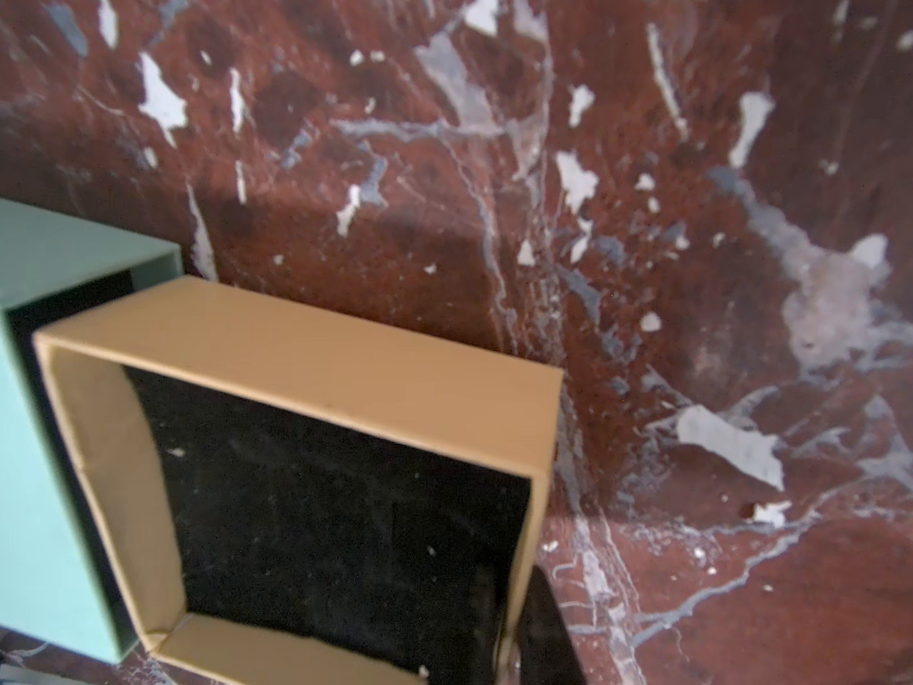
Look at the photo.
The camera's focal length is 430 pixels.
[request] I need to know whether the marble at column 804, row 236 is less than 35 millimeters from the hand's fingertips. Answer yes or no.
[reply] no
[request] L/R offset to the box at column 7, row 265 from the tips? Give it in millimeters.
[reply] left 89
[request] how far forward along the approach axis is the box at column 7, row 265 relative to the finger tips
Give it in millimeters. Digits only.
[reply] 11
[request] which way in the cam pic up or down so the jaws face the box at column 7, row 265
[reply] up
